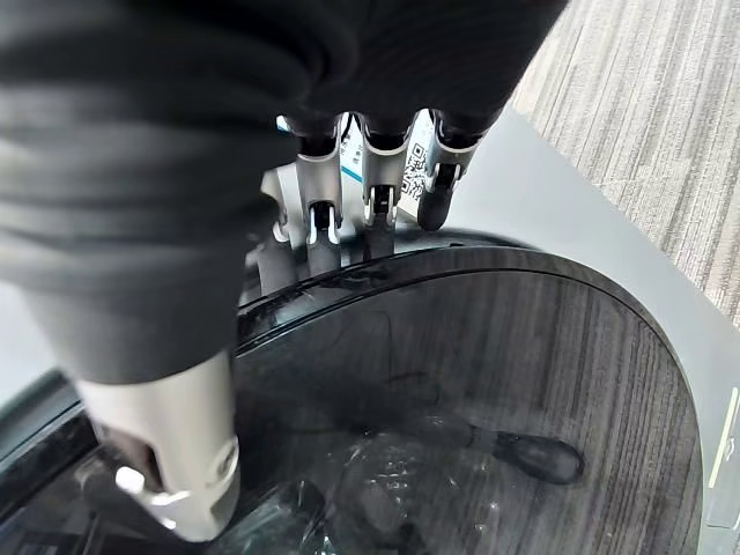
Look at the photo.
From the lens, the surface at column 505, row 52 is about 2.7 inches away.
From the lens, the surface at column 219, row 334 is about 2.5 inches away.
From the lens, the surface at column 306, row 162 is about 5.1 inches away.
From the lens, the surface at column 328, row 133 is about 4.6 inches away.
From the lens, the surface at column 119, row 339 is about 2.0 inches away.
